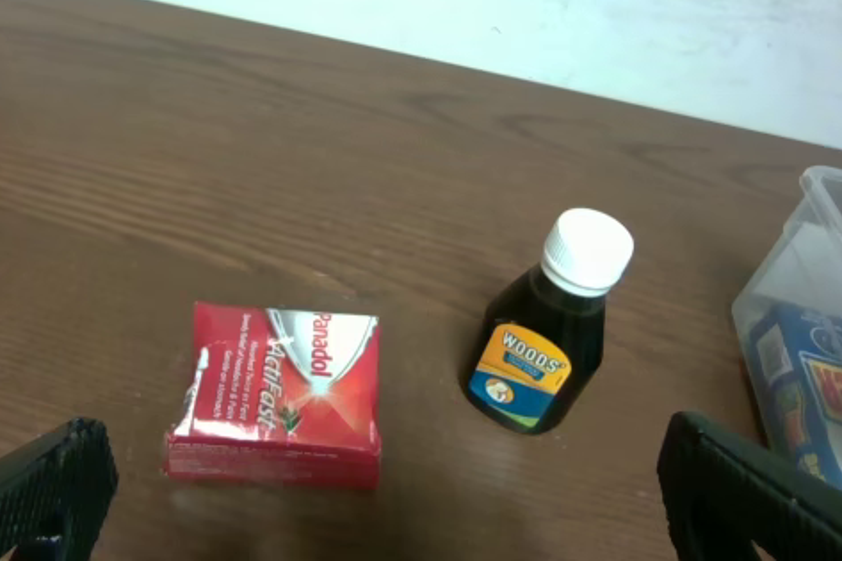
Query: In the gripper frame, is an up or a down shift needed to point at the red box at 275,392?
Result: down
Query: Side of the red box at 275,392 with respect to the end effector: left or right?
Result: left
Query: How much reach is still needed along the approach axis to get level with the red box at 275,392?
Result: 11.5 cm
